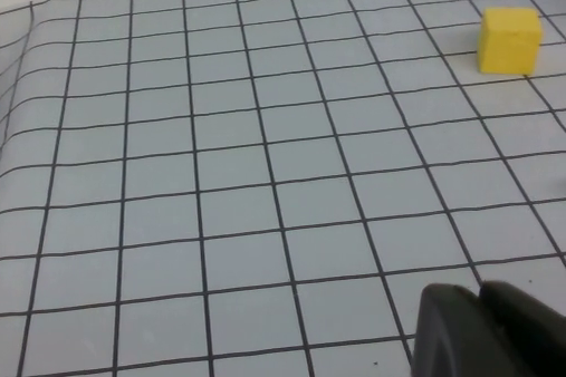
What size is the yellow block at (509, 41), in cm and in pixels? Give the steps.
Real size ≈ 5.1 cm
Opposite edges: (509, 72), (511, 8)
Apparent size = √((511 - 509)² + (72 - 8)²) = 64 px
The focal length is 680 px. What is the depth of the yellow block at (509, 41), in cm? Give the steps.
Distance from the camera = focal length × real size / apparent size = 680 × 5.1 / 64 = 54.2 cm
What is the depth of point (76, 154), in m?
0.50
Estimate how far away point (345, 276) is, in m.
0.40
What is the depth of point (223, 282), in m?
0.40
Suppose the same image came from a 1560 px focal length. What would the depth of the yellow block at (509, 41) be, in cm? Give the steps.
Distance from the camera = focal length × real size / apparent size = 1560 × 5.1 / 64 = 124.3 cm
